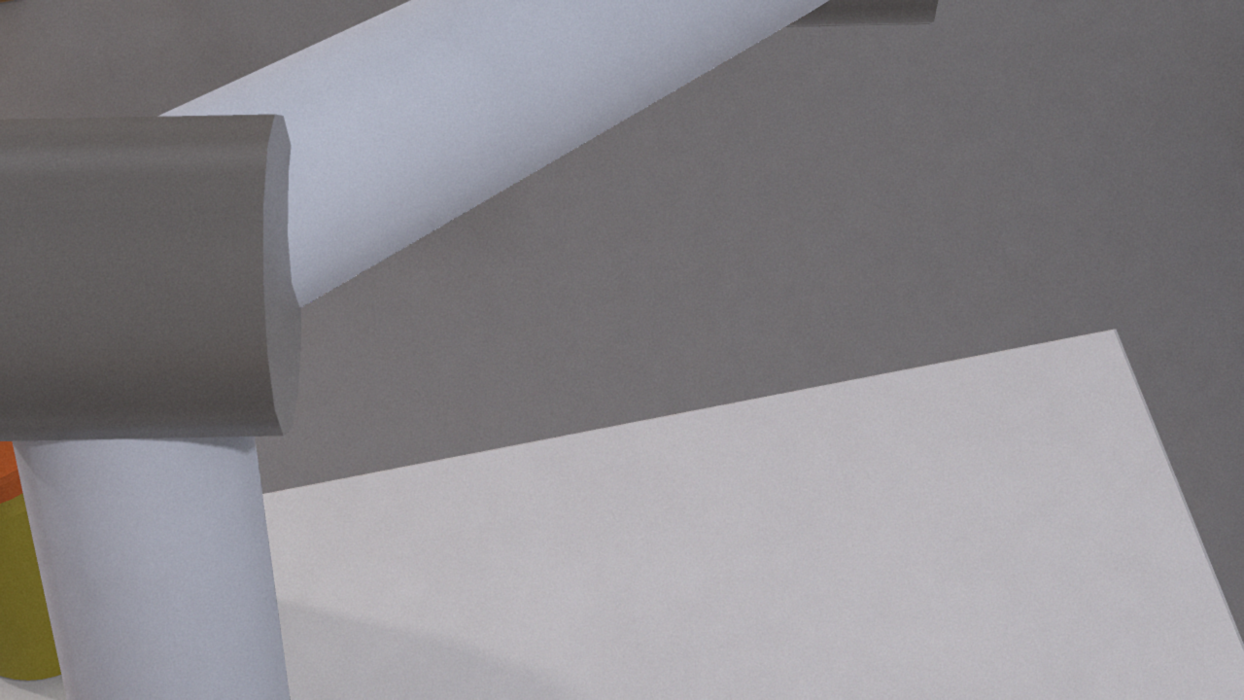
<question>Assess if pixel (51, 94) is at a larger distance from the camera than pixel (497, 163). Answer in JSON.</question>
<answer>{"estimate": true}</answer>
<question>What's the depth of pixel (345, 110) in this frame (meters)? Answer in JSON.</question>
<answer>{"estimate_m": 0.630}</answer>
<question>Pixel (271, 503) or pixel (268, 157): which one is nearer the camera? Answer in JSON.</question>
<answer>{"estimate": "pixel (268, 157)"}</answer>
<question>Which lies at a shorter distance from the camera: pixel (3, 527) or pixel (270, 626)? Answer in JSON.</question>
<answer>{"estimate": "pixel (270, 626)"}</answer>
